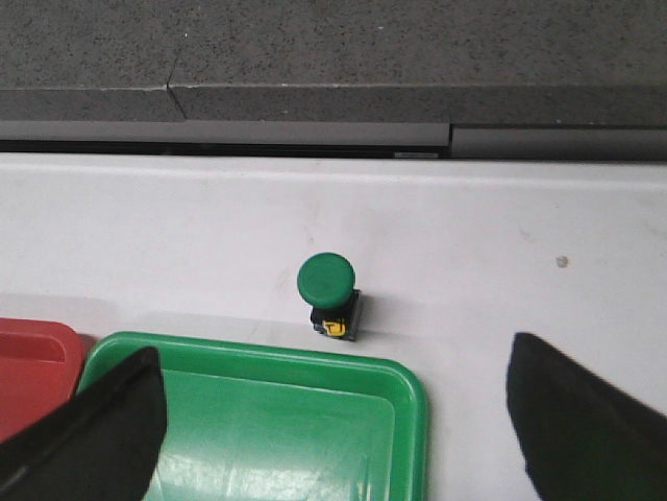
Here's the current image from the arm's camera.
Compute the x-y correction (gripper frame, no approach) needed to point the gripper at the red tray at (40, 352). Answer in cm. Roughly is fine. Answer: left: 23 and down: 15
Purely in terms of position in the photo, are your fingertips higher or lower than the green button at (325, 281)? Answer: lower
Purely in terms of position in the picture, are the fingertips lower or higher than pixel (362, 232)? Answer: lower
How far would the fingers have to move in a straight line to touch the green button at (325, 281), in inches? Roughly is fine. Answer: 8
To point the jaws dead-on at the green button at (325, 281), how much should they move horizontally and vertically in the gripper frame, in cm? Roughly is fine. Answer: left: 1 and down: 7
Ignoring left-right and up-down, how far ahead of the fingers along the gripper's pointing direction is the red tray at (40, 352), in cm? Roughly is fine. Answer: 25
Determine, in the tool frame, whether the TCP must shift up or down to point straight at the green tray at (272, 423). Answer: down
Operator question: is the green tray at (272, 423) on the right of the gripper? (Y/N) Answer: N
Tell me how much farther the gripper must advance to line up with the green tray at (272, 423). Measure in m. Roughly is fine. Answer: 0.20
